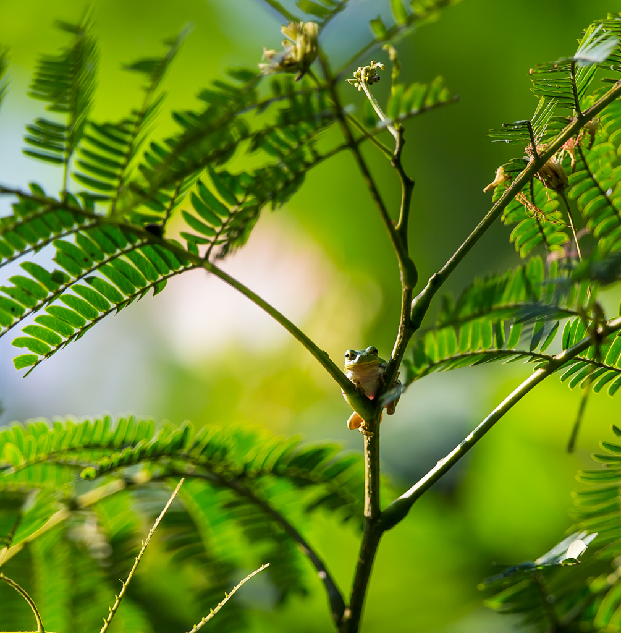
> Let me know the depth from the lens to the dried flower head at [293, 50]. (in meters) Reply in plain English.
About 0.221 metres from the camera.
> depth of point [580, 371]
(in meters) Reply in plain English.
It's 0.286 metres away.
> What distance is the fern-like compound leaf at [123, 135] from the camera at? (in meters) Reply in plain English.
Estimated at 0.245 metres.
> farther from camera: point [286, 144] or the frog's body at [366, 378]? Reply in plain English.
The frog's body at [366, 378] is more distant.
